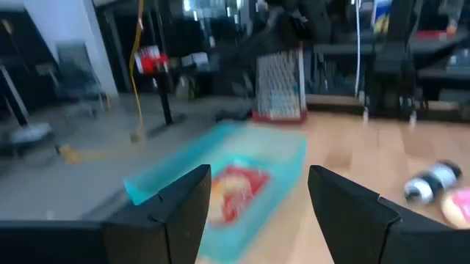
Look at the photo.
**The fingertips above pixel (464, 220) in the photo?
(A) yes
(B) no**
A

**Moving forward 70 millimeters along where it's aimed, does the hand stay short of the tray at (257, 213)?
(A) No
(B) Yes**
B

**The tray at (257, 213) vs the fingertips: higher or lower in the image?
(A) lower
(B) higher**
A

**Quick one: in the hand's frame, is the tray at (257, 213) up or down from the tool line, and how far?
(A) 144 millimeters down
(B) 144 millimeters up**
A

